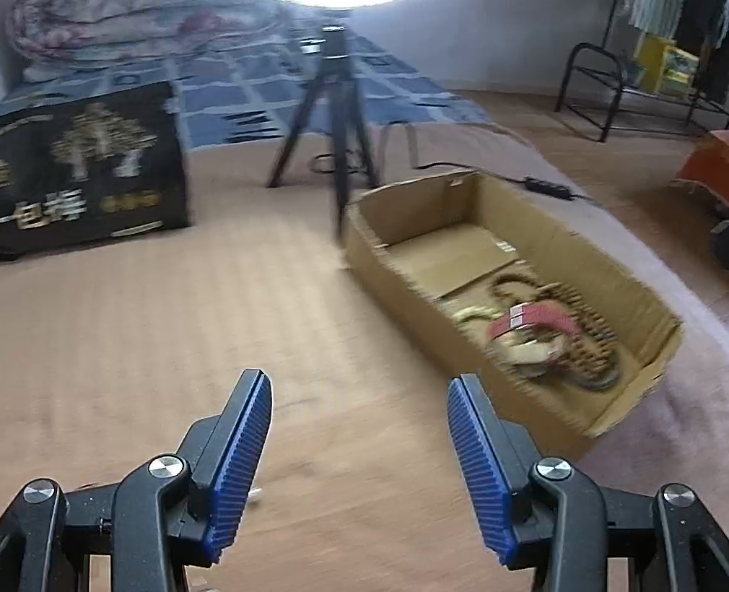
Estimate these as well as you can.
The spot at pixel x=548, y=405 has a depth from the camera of 9 in.
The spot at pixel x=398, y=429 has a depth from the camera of 11 in.
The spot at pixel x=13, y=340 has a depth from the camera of 11 in.
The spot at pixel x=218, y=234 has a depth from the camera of 16 in.
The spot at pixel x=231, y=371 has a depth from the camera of 12 in.
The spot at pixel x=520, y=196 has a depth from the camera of 16 in.
